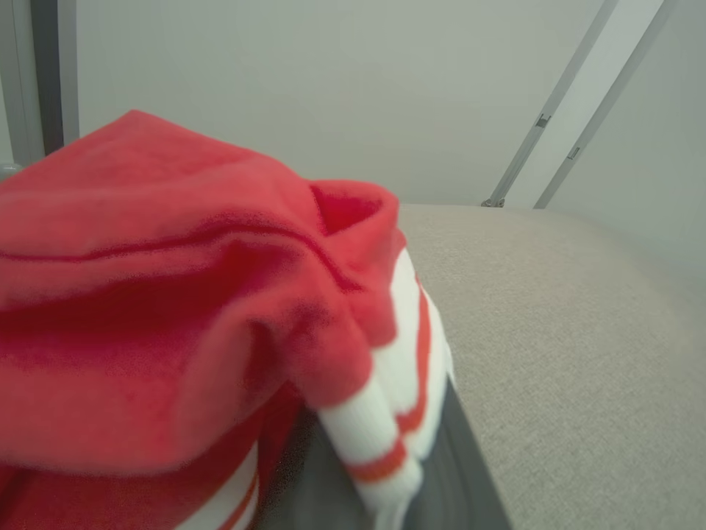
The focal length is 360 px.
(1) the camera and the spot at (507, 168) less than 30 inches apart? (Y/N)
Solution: N
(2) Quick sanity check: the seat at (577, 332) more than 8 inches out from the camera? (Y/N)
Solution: Y
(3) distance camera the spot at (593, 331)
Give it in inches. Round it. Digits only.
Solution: 13
